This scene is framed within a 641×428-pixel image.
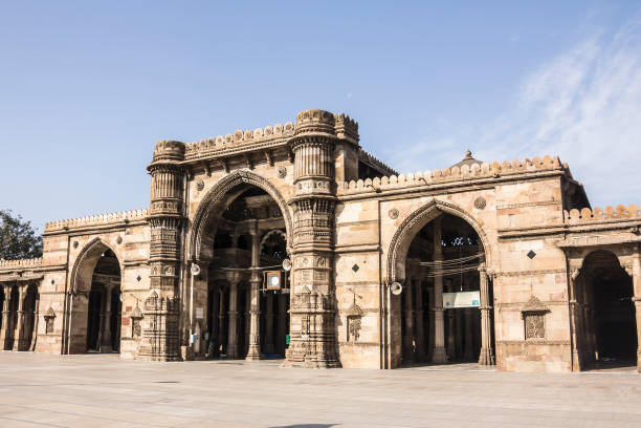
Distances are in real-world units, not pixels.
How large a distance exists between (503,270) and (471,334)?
10.4 metres

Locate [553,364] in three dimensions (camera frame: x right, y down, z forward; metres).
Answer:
(8.27, 5.33, 21.44)

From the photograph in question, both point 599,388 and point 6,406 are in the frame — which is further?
point 599,388

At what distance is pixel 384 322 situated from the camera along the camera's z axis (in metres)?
25.0

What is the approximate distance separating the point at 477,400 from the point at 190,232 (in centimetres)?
2045

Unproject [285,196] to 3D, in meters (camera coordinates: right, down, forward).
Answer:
(-1.64, -0.81, 28.17)

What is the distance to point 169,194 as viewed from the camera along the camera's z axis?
31.1m

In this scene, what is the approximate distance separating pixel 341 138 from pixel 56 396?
16.3 metres

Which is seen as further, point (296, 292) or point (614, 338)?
point (614, 338)

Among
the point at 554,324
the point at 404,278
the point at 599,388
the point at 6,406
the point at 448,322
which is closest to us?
the point at 6,406

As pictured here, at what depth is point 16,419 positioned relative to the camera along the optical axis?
35.7ft

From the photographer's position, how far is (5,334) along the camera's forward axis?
4025 centimetres

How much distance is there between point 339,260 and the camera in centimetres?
2625

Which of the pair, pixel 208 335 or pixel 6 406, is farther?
pixel 208 335

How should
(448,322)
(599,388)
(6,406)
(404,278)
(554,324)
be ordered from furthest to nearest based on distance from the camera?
(448,322) → (404,278) → (554,324) → (599,388) → (6,406)

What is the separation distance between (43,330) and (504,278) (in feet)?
92.2

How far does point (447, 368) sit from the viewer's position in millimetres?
24250

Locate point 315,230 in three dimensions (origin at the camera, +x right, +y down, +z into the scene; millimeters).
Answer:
(-203, 699, 26016)

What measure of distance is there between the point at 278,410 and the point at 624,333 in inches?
1041

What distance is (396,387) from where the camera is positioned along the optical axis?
1673 cm

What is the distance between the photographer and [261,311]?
116ft

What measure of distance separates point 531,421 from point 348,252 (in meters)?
15.8

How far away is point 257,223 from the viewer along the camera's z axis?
3350 centimetres
